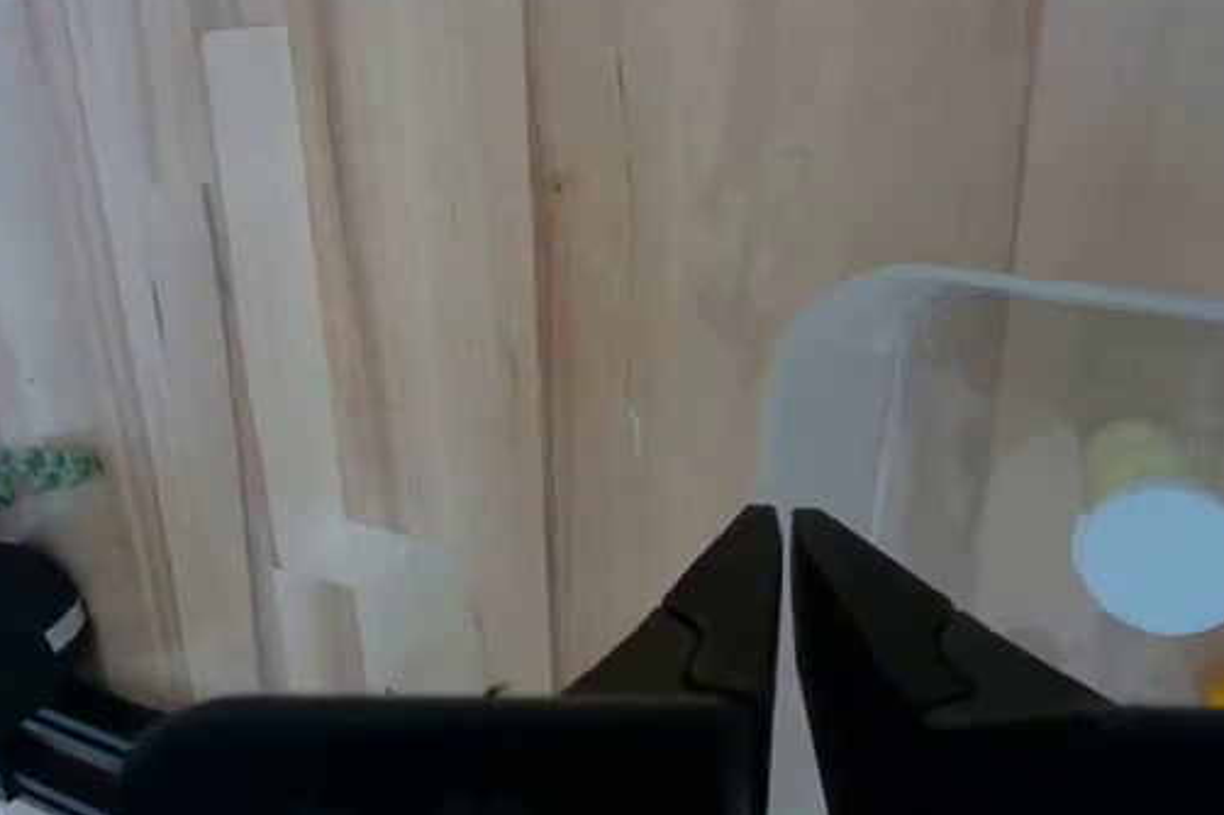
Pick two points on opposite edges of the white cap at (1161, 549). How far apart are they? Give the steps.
Physical size: about 2.8 cm
Edge pixels: (1131, 488), (1202, 630)
Size in pixels = sqrt((1202 - 1131)^2 + (630 - 488)^2) = 159 px
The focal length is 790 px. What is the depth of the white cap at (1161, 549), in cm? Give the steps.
Depth = focal length * physical size / size in pixels = 790 * 2.8 / 159 = 13.9 cm
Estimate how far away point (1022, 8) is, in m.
0.180
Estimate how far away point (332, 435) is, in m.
0.297
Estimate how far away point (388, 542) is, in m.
0.300
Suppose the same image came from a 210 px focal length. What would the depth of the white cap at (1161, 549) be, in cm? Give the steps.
Depth = focal length * physical size / size in pixels = 210 * 2.8 / 159 = 3.7 cm
